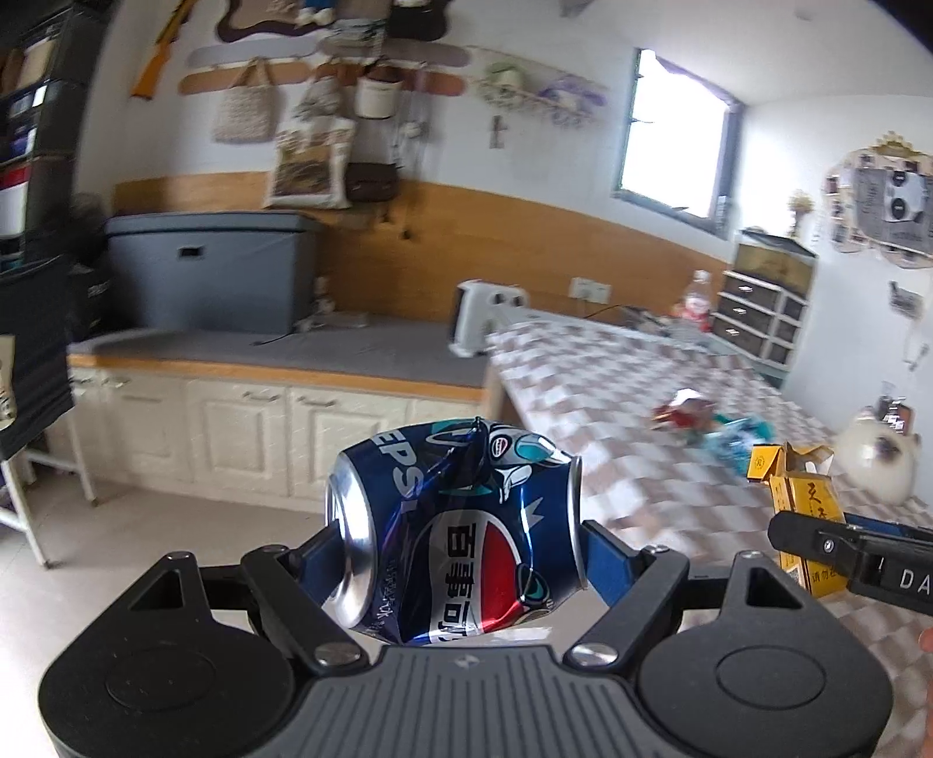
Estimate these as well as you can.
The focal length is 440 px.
The true width of the crushed blue Pepsi can is 7.0 cm.
Looking at the grey bin and the crushed blue Pepsi can, the one further back is the grey bin.
